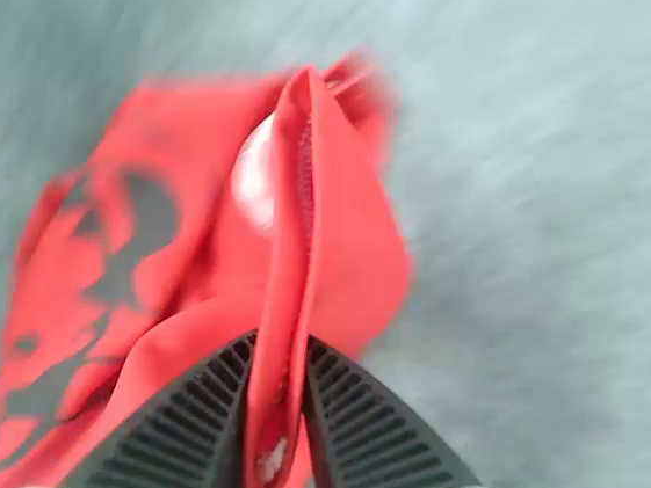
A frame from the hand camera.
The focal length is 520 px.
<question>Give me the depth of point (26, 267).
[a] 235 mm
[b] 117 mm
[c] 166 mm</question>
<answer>[a]</answer>
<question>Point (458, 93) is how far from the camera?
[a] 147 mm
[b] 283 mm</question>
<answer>[b]</answer>
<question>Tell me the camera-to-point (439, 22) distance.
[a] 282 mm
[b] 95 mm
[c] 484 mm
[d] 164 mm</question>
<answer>[a]</answer>
